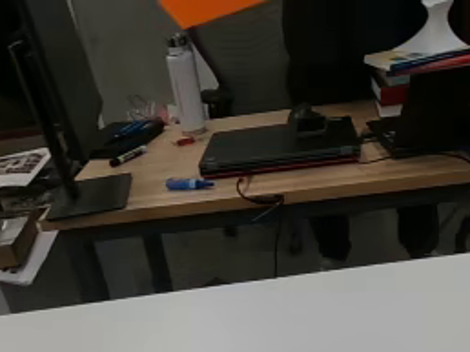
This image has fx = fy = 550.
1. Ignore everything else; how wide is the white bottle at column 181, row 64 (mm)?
67
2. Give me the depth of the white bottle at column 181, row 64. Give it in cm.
141.5
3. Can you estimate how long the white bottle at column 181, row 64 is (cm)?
26.1
